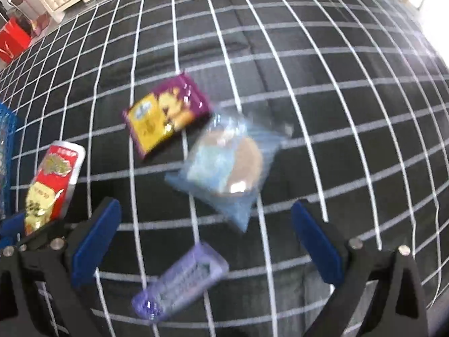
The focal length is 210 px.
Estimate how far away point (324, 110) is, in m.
0.162
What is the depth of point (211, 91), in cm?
18.6
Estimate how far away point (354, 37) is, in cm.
18.5
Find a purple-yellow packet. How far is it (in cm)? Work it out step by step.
Pixel: (175, 102)
Edges: (131, 134), (198, 89)
Size in pixels = √((198 - 131)² + (134 - 89)²) = 81 px
Actual size ≈ 7.4 cm
Depth = focal length · actual size / size in pixels = 210 · 7.4 / 81 = 19.2 cm
